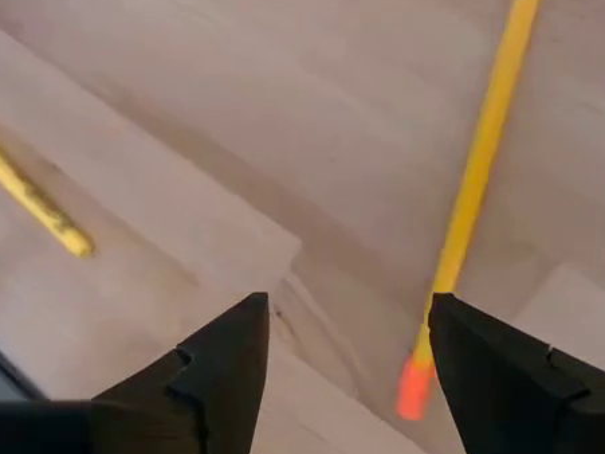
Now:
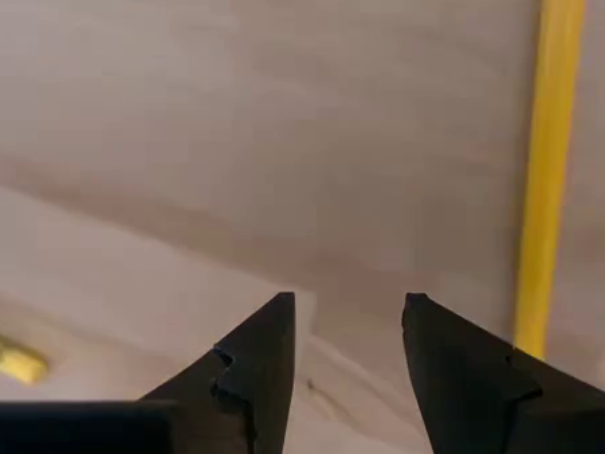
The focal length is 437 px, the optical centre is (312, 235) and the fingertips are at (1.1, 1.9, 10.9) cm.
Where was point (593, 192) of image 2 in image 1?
[508, 213]
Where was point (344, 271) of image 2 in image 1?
[326, 227]
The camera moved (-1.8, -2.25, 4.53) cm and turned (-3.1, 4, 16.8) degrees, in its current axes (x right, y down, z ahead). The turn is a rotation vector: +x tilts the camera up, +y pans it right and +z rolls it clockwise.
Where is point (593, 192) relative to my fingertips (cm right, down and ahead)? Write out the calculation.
Same point in image 1: (508, 213)
Lens distortion: small
Without the rotation = (508, 213) rotated by (3.1, -4, -16.8) degrees = (456, 140)
Disparity in x = 456 − 593 = -137 px
Pixels from centre = 456 − 312 = 144 px
Depth = (focal length × move right − pixels from centre × move ahead) ÷ disparity = (437 × (-1.8) − 144 × 4.53) ÷ (-137) = (-786.6 − 652.32) ÷ (-137) = -1438.92 ÷ (-137) = 10.5 cm
Right of the camera = (x − centre x) × depth ÷ focal length = (593 − 312) × 10.5 ÷ 437 = 6.8 cm
Down from the camera = (y − centre y) × depth ÷ focal length = (192 − 235) × 10.5 ÷ 437 = -1.0 cm
From the fingertips = (right, down, depth) − fingertips = (6.8, -1.0, 10.5) − (1.1, 1.9, 10.9) = (5.7, -2.9, -0.4) cm
Is that point where the fingertips would close? no
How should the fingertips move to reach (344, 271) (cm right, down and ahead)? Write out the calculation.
Same point in image 1: (326, 227)
Lens distortion: small
Without the rotation = (326, 227) rotated by (3.1, -4, -16.8) degrees = (290, 204)
Disparity in y = 204 − 271 = -67 px
Pixels from centre = 204 − 235 = -31 px
Depth = (focal length × move down − pixels from centre × move ahead) ÷ disparity = (437 × (-2.25) − (-31) × 4.53) ÷ (-67) = (-983.25 − (-140.43)) ÷ (-67) = -842.82 ÷ (-67) = 12.6 cm
Right of the camera = (x − centre x) × depth ÷ focal length = (344 − 312) × 12.6 ÷ 437 = 0.9 cm
Down from the camera = (y − centre y) × depth ÷ focal length = (271 − 235) × 12.6 ÷ 437 = 1.0 cm
From the fingertips = (right, down, depth) − fingertips = (0.9, 1.0, 12.6) − (1.1, 1.9, 10.9) = (-0.2, -0.9, 1.7) cm
Is that point where the fingertips would close? no
